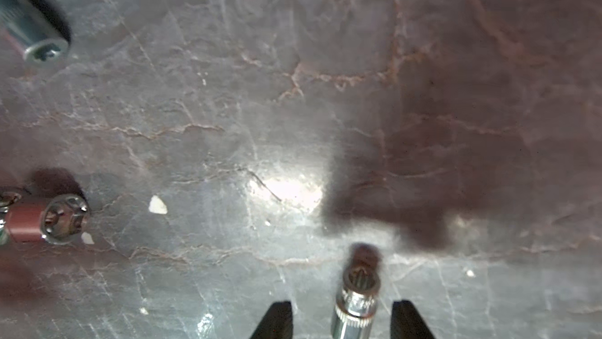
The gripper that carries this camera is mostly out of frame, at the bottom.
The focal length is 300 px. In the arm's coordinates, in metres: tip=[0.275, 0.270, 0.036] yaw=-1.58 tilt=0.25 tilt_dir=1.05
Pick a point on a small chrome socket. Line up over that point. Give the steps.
Small chrome socket: pixel (353, 315)
Where the gripper would land: (347, 284)
Error right in the picture ≈ 0.003 m
Error up in the picture ≈ -0.009 m
Picture right, in the arm's axes = (cos(yaw), sin(yaw)) = (cos(-1.58), sin(-1.58)) = (-0.009, -1.000)
Picture up, in the arm's axes = (-sin(yaw), cos(yaw)) = (1.000, -0.009)
Move = error right · picture right + error up · picture up = 0.003 · (-0.009, -1.000) + (-0.009) · (1.000, -0.009) = (-0.009, -0.003) m
Goal = tip + move = (0.275, 0.270) + (-0.009, -0.003) = (0.266, 0.267) m
Distance to move = √((-0.009)² + (-0.003)²) = 0.009 m
Lined up before moving (within 0.02 m)? 0.009 < 0.02, so yes
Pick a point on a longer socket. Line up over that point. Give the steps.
Longer socket: pixel (21, 17)
Where the gripper would land: (347, 284)
Error right in the picture ≈ -0.110 m
Error up in the picture ≈ 0.083 m
Picture right, in the arm's axes = (cos(yaw), sin(yaw)) = (cos(-1.58), sin(-1.58)) = (-0.009, -1.000)
Picture up, in the arm's axes = (-sin(yaw), cos(yaw)) = (1.000, -0.009)
Move = error right · picture right + error up · picture up = -0.110 · (-0.009, -1.000) + 0.083 · (1.000, -0.009) = (0.084, 0.109) m
Goal = tip + move = (0.275, 0.270) + (0.084, 0.109) = (0.359, 0.379) m
Distance to move = √(0.084² + 0.109²) = 0.138 m
Lined up before moving (within 0.02 m)? 0.138 ≥ 0.02, so no
